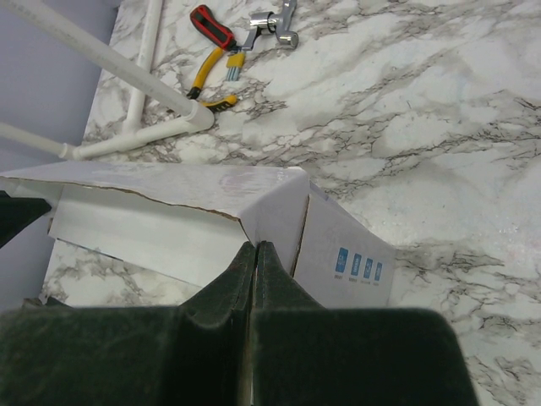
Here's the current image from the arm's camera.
which farther pixel (436,128) or pixel (3,293)	Pixel (3,293).
estimated depth of pixel (293,246)	16.1 cm.
closer to camera (pixel (334,259) vs pixel (400,102))	Pixel (334,259).
depth reading for pixel (478,106)	32.4 cm.
pixel (339,50) observed depth	42.7 cm.
